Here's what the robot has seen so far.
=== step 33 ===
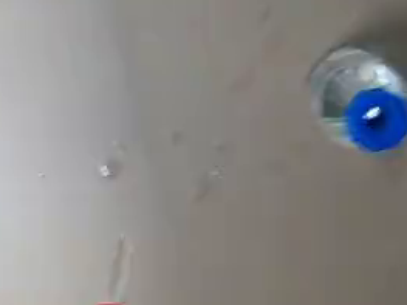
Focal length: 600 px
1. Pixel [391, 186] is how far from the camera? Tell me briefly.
The depth is 18.6 inches.
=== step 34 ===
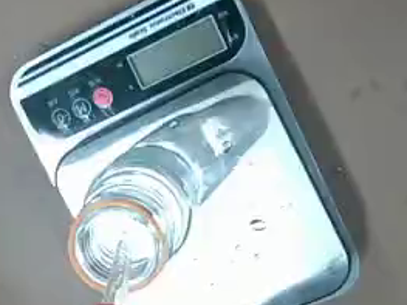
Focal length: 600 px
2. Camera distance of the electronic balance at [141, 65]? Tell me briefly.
Its depth is about 13.5 inches.
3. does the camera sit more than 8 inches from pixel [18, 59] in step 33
Yep.
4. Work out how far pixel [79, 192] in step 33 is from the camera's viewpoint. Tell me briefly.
Looks like 18.8 inches.
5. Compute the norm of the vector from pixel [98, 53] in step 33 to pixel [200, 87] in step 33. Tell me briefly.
~3.2 inches
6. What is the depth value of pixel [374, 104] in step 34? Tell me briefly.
It's roughly 14.2 inches from the lens.
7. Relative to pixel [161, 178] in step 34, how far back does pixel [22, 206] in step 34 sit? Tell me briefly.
Looks like 3.8 inches.
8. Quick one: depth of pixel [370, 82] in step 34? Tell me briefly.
Around 14.1 inches.
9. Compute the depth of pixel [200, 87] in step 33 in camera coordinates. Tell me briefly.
Looks like 17.7 inches.
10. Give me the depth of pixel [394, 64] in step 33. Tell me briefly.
Maybe 17.4 inches.
